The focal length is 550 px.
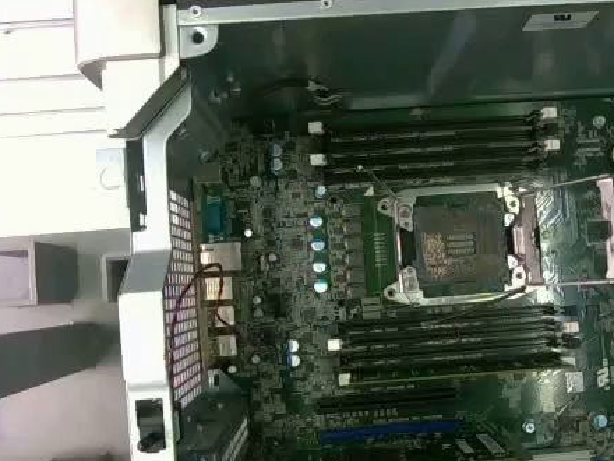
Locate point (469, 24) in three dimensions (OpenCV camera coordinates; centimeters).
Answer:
(7.0, -8.8, 23.6)

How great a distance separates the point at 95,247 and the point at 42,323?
61 mm

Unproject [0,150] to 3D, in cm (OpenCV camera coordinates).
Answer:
(-20.9, -5.5, 39.2)

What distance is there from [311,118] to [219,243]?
0.10m

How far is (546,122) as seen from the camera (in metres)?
0.34

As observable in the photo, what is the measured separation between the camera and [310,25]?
0.739 feet

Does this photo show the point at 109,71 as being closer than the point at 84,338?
Yes

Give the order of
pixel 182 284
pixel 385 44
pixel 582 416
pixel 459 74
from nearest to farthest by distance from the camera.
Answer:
pixel 385 44, pixel 182 284, pixel 459 74, pixel 582 416

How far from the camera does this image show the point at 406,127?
361 mm

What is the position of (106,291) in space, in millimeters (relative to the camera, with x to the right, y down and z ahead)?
(-119, 36, 335)

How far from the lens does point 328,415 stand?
1.139ft

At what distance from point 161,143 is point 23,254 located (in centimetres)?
19.2

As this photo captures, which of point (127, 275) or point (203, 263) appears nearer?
point (127, 275)

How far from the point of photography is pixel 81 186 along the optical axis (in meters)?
0.39

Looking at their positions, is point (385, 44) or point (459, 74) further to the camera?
point (459, 74)

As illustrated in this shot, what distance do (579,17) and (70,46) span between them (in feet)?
1.08

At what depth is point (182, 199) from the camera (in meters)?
0.30

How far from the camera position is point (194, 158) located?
11.42 inches

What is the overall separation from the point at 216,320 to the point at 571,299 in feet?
0.75

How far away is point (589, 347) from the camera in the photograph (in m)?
0.34

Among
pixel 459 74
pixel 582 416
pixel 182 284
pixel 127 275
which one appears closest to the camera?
pixel 127 275

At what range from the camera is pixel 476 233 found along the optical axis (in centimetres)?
35.2

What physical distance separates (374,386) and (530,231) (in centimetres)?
14.0
